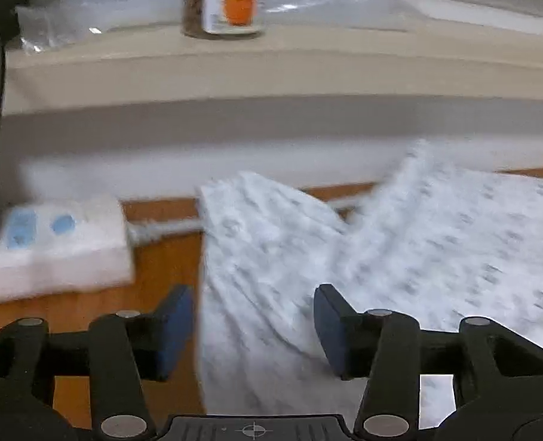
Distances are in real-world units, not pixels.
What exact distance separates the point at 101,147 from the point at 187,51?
10.1 centimetres

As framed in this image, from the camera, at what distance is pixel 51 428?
57 millimetres

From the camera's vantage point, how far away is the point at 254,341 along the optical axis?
0.175 meters

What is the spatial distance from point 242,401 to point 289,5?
22.8cm

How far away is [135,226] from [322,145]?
0.143 metres

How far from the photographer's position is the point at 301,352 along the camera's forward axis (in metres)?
0.173

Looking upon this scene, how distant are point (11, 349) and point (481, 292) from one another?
207mm

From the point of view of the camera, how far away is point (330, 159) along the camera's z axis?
1.033 ft

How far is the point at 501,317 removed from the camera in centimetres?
19.5

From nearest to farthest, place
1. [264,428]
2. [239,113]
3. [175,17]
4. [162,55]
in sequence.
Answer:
[264,428], [162,55], [175,17], [239,113]

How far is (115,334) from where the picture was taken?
0.090 m

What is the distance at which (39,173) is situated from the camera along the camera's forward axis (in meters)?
0.263

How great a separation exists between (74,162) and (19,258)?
93 mm

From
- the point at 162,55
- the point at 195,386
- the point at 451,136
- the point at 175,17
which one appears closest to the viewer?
the point at 195,386

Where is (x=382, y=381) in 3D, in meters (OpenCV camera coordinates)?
(0.020, 0.029, 0.075)

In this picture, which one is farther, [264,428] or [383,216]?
[383,216]

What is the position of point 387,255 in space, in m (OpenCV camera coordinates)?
(0.060, 0.018, 0.225)

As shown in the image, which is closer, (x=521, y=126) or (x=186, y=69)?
(x=186, y=69)

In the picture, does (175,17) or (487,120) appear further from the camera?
(487,120)

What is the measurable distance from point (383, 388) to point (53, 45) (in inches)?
8.55

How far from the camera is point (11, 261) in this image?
0.633 feet

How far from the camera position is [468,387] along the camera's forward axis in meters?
0.076

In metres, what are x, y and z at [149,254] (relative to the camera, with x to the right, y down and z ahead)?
(-0.066, 0.019, 0.236)
